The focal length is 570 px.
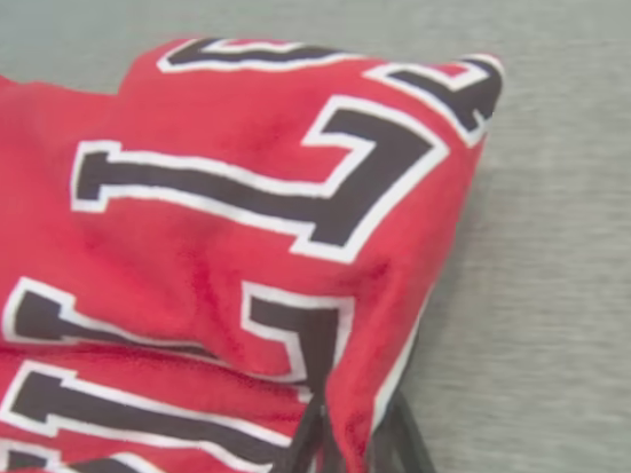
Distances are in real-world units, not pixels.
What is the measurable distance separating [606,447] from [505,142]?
0.268 feet

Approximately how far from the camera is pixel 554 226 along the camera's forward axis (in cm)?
12.4

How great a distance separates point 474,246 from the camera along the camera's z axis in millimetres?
125

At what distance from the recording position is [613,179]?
130mm

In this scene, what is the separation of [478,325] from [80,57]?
20.0 centimetres

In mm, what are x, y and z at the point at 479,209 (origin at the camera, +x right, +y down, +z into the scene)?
(37, -6, 133)

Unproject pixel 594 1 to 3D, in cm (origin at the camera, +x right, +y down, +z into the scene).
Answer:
(8.6, -7.2, 18.8)

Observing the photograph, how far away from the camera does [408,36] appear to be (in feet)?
0.641

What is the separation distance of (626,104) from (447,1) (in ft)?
0.269

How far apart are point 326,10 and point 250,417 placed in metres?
0.167

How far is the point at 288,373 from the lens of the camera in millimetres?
96

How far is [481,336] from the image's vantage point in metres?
0.110

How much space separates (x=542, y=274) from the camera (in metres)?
0.116

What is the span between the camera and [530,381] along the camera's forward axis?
10.1 cm

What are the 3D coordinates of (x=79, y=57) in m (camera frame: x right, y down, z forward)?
(-0.093, -0.068, 0.242)

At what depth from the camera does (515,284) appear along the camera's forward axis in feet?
0.381

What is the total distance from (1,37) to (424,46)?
0.677ft
